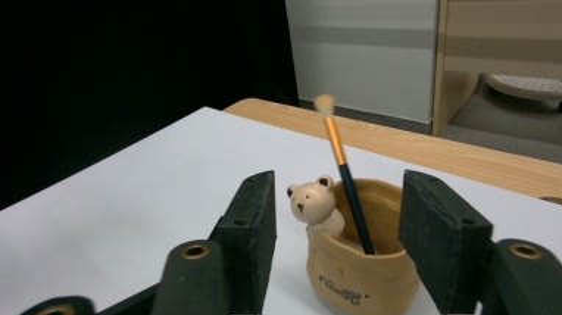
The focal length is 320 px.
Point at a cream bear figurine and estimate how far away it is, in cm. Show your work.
Position in the image: (312, 199)
Edge pixels: (309, 183), (322, 232)
Size in pixels = sqrt((322 - 309)**2 + (232 - 183)**2) = 51 px
True size ~ 3.0 cm
Distance = focal length * true size / size in pixels = 320 * 3.0 / 51 = 18.8 cm
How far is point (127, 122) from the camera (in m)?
1.200
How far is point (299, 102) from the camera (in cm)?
188.1
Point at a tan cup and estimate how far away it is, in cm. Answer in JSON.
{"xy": [367, 283], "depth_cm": 18.8}
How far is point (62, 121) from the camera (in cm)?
103.3
